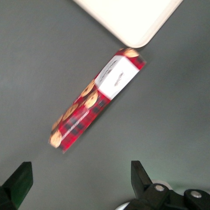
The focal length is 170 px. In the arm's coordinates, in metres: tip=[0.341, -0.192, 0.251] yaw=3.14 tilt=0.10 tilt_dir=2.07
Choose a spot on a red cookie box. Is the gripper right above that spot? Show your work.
Red cookie box: pixel (97, 99)
Spot straight below the gripper: (81, 113)
Gap right in the image ≈ 0.031 m
Gap up in the image ≈ 0.027 m
Image right, in the arm's axes = (cos(yaw), sin(yaw)) = (cos(3.14), sin(3.14)) = (-1.000, 0.002)
Image up, in the arm's axes = (-sin(yaw), cos(yaw)) = (-0.002, -1.000)
Move = gap right × image right + gap up × image up = 0.031 × (-1.000, 0.002) + 0.027 × (-0.002, -1.000) = (-0.031, -0.027) m
New position = tip + move = (0.341, -0.192) + (-0.031, -0.027) = (0.310, -0.219) m
Length of the move = √((-0.031)² + (-0.027)²) = 0.041 m
Lined up (within 0.02 m)? 0.041 ≥ 0.02, so no
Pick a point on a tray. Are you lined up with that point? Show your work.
Tray: pixel (135, 21)
Spot straight below the gripper: (81, 113)
Gap right in the image ≈ 0.121 m
Gap up in the image ≈ 0.178 m
Image right, in the arm's axes = (cos(yaw), sin(yaw)) = (cos(3.14), sin(3.14)) = (-1.000, 0.002)
Image up, in the arm's axes = (-sin(yaw), cos(yaw)) = (-0.002, -1.000)
Move = gap right × image right + gap up × image up = 0.121 × (-1.000, 0.002) + 0.178 × (-0.002, -1.000) = (-0.121, -0.178) m
New position = tip + move = (0.341, -0.192) + (-0.121, -0.178) = (0.220, -0.370) m
Length of the move = √((-0.121)² + (-0.178)²) = 0.215 m
Lined up (within 0.02 m)? 0.215 ≥ 0.02, so no
